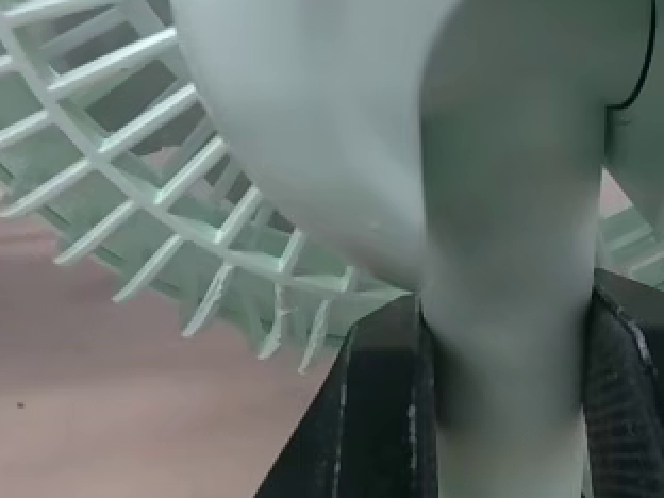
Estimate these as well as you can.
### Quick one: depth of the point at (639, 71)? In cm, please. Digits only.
6.4

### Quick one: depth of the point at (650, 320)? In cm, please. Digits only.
7.1

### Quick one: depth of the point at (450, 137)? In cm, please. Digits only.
6.8

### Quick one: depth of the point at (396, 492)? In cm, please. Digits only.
6.2

